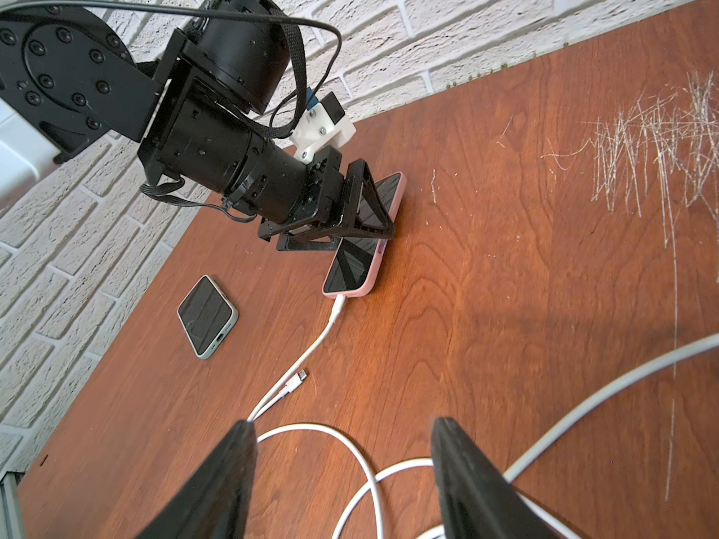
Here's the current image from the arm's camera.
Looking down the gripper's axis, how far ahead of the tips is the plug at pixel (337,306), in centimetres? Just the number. 20.0
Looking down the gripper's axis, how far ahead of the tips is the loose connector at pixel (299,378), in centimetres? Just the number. 16.0
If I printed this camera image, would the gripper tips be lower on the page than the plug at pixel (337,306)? yes
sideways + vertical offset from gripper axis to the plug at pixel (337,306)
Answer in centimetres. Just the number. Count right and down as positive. -1.1, 8.9
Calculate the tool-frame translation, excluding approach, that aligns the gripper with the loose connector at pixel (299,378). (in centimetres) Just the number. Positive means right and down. -4.8, 14.1
